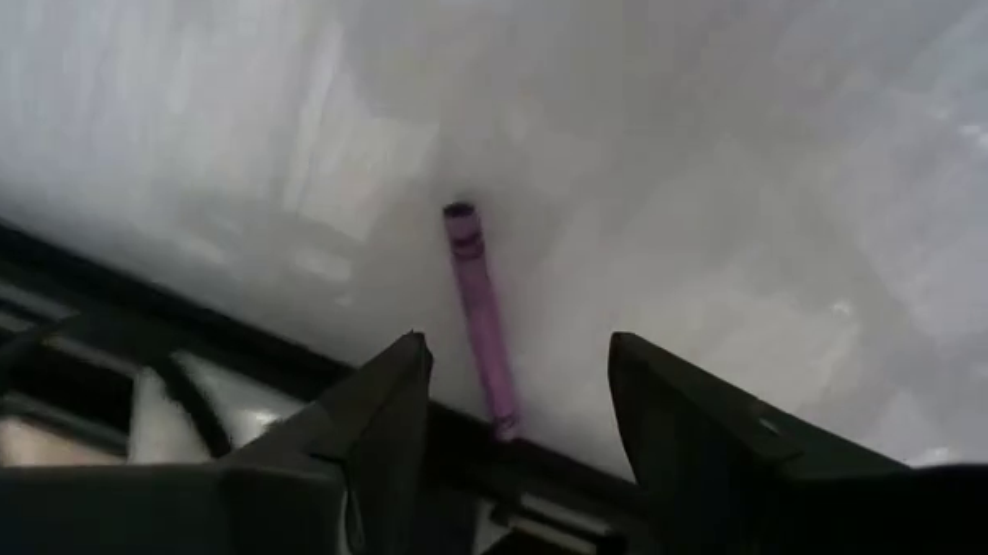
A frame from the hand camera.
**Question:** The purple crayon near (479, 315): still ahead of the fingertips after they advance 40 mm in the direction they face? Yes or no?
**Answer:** No

